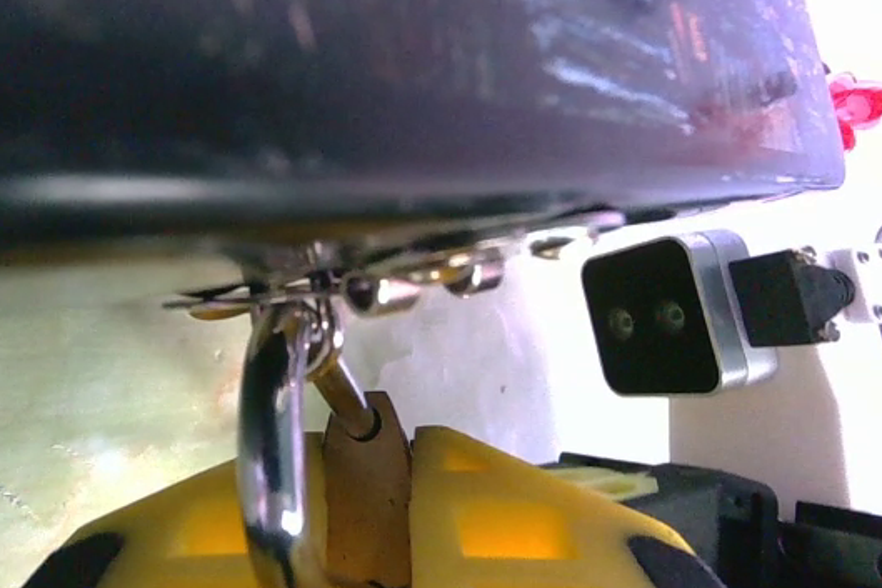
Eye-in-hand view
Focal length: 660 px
**Question:** What depth does the camera see the metal hasp located at <265, 450> at?
**Answer:** 65 mm

**Question:** Is the target, the metal hasp located at <265, 450>, left or right of where the fingers are?
**Answer:** left

